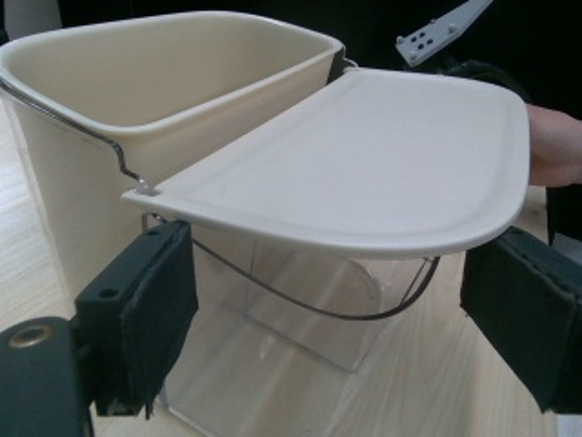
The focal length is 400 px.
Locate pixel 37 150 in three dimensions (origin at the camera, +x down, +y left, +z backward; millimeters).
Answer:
(-20, 74, -114)

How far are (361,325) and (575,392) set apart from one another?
0.181 meters

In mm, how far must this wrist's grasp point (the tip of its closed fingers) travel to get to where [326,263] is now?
169

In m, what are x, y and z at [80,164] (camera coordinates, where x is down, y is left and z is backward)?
(-0.015, 0.058, -0.108)

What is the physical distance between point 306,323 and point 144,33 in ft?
0.574

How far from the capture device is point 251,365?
209 millimetres

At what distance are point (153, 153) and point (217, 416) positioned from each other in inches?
5.28

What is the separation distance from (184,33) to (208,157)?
0.113 metres

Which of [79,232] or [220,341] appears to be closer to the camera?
[79,232]

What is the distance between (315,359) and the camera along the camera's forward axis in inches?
8.62

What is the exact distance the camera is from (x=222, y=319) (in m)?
0.227

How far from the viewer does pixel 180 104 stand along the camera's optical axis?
211 millimetres

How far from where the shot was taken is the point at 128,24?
170 mm

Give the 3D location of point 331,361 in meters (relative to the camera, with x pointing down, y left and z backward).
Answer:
(0.080, -0.023, -0.220)

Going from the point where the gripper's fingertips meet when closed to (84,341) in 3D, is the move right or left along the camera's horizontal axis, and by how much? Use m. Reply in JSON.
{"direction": "left", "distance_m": 0.044}

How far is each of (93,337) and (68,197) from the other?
74mm

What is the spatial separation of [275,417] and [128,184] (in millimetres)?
139

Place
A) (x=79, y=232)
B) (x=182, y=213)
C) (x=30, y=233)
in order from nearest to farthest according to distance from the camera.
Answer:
(x=182, y=213) → (x=79, y=232) → (x=30, y=233)

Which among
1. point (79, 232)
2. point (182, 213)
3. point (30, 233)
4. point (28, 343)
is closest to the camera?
point (28, 343)

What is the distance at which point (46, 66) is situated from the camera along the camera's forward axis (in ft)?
0.457

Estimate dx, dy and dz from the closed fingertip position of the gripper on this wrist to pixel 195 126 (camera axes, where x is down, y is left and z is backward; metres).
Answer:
(-0.035, 0.039, -0.006)

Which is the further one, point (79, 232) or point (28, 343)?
point (79, 232)

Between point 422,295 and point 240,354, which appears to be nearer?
point 240,354

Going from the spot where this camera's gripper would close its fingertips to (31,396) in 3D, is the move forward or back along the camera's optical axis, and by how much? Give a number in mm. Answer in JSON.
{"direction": "back", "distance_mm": 62}

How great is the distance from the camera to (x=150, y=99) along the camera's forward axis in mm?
191

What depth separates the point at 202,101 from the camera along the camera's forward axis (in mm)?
223

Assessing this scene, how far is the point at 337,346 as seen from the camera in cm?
22.8
